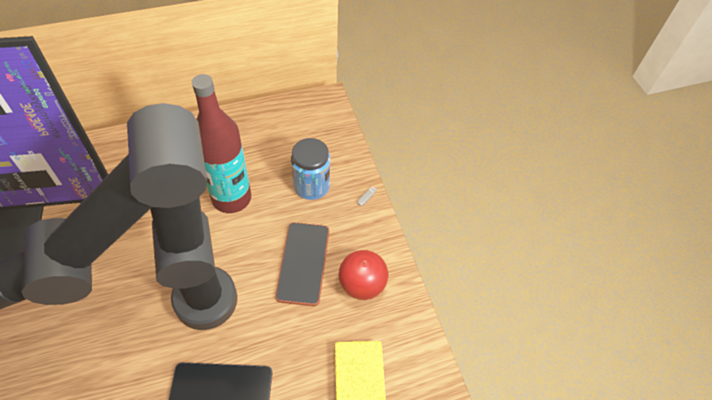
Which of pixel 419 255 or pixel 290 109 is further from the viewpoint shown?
pixel 419 255

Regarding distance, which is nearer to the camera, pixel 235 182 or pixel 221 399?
pixel 221 399

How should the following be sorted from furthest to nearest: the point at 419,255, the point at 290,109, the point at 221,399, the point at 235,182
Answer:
the point at 419,255 → the point at 290,109 → the point at 235,182 → the point at 221,399

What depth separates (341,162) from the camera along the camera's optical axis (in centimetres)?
112.8

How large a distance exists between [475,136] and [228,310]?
1599 millimetres

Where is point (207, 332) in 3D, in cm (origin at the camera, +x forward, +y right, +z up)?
(92.3, -24.2, -21.7)

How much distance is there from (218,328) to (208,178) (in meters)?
0.25

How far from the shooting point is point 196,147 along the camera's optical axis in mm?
618

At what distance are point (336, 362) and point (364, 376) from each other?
0.05 metres

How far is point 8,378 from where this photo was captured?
87.0 centimetres

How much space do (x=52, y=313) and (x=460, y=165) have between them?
1595 millimetres

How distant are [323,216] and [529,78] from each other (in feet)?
5.71

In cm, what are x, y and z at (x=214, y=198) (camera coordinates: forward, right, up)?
(101.9, -25.4, 0.2)

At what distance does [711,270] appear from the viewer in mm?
1994

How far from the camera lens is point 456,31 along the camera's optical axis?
8.657ft

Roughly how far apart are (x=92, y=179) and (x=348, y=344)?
0.48 metres

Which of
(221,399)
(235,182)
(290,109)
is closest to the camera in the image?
(221,399)

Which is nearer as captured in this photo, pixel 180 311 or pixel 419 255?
pixel 180 311

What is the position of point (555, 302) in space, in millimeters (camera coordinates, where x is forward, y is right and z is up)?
(1900, 668, -345)

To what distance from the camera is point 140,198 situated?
2.010 feet

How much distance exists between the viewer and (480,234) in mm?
2035

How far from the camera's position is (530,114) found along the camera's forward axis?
2.37 meters

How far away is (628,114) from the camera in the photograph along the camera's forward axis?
7.846ft
